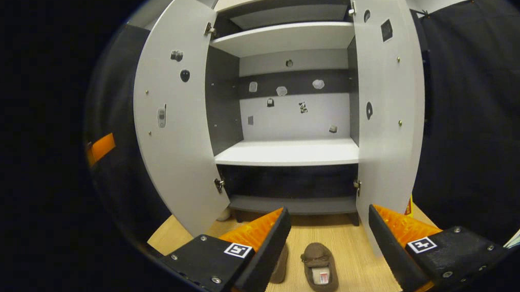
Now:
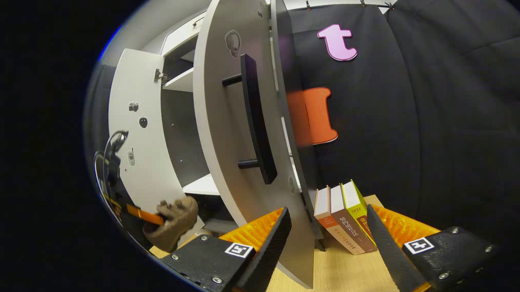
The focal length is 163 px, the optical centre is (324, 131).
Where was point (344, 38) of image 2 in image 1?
hidden
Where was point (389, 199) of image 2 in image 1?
hidden
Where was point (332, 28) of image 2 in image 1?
hidden
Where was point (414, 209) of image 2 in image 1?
[416, 195]
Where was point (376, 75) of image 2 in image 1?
hidden
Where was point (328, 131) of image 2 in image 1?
hidden
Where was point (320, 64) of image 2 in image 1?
hidden
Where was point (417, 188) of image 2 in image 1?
[422, 176]
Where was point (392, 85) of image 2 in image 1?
hidden
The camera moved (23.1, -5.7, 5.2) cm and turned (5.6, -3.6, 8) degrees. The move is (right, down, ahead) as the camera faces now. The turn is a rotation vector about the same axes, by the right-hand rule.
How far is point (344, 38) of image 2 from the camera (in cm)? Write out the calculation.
Match in image 1: hidden, so can't triangulate
Depth ≈ 79.6 cm
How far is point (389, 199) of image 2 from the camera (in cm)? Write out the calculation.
Match in image 1: hidden, so can't triangulate
Depth ≈ 87.1 cm
